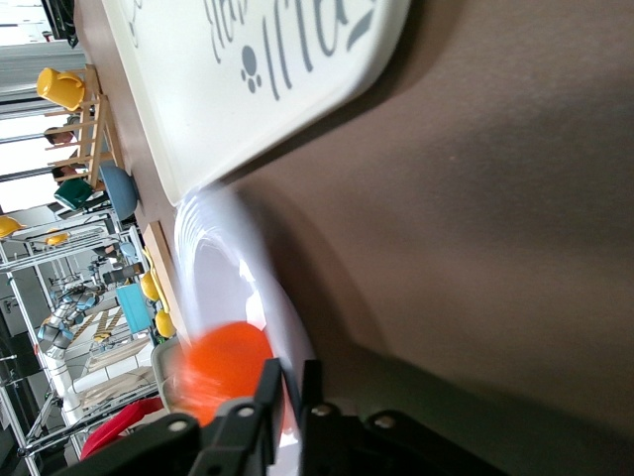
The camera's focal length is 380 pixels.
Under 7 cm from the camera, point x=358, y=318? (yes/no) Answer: No.
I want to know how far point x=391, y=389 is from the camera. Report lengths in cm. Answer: Approx. 15 cm.
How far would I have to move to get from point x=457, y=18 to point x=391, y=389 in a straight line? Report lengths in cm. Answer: Approx. 12 cm.
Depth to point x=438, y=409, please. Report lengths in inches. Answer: Approx. 5 in.
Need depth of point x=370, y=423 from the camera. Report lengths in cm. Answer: Approx. 11 cm.
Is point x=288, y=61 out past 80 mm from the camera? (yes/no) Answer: Yes.
